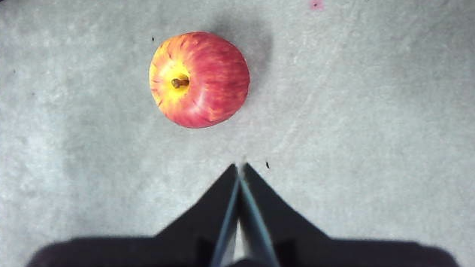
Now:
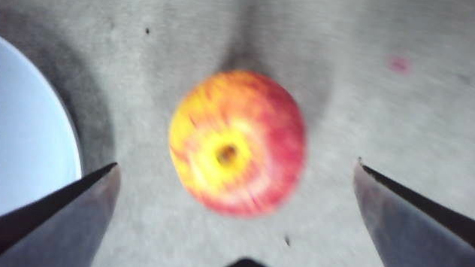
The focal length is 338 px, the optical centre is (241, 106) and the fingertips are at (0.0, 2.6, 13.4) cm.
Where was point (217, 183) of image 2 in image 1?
[175, 101]
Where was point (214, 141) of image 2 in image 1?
[170, 74]
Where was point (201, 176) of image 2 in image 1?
[165, 99]
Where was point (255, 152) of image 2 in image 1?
[191, 72]
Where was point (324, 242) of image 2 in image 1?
[293, 159]
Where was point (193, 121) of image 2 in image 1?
[156, 65]
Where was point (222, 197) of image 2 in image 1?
[180, 110]
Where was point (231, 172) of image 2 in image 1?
[182, 92]
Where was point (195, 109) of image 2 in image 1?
[155, 56]
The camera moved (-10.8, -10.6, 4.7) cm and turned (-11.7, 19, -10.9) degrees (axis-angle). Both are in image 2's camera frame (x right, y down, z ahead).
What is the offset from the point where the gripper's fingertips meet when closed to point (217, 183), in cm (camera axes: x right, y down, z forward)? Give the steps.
Same point in image 1: (175, 101)
Lens distortion: small
Without the rotation = (175, 101) rotated by (11.7, -19, 10.9) degrees = (51, -2)
Disparity in y = -2 − 183 = -185 px
Pixels from centre = -2 − 106 = -108 px
Depth = (focal length × move down − pixels from centre × move ahead) / disparity = (338 × (-10.6) − (-108) × 4.7) / (-185) = (-3582.8 − (-507.6)) / (-185) = -3075.2 / (-185) = 16.6 cm
Right of the camera = (x − centre x) × depth / focal length = (217 − 241) × 16.6 / 338 = -1.2 cm
Down from the camera = (y − centre y) × depth / focal length = (183 − 106) × 16.6 / 338 = 3.8 cm
Offset = (right, down, depth) − fingertips = (-1.2, 3.8, 16.6) − (0.0, 2.6, 13.4) = (-1.2, 1.2, 3.2) cm
Between the fingers? no
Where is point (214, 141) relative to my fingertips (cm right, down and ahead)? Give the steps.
Same point in image 1: (170, 74)
Lens distortion: small
Without the rotation = (170, 74) rotated by (11.7, -19, 10.9) degrees = (49, -36)
Disparity in y = -36 − 141 = -177 px
Pixels from centre = -36 − 106 = -142 px
Depth = (focal length × move down − pixels from centre × move ahead) / disparity = (338 × (-10.6) − (-142) × 4.7) / (-177) = (-3582.8 − (-667.4)) / (-177) = -2915.4 / (-177) = 16.5 cm
Right of the camera = (x − centre x) × depth / focal length = (214 − 241) × 16.5 / 338 = -1.3 cm
Down from the camera = (y − centre y) × depth / focal length = (141 − 106) × 16.5 / 338 = 1.7 cm
Offset = (right, down, depth) − fingertips = (-1.3, 1.7, 16.5) − (0.0, 2.6, 13.4) = (-1.3, -0.9, 3.1) cm
Between the fingers? no
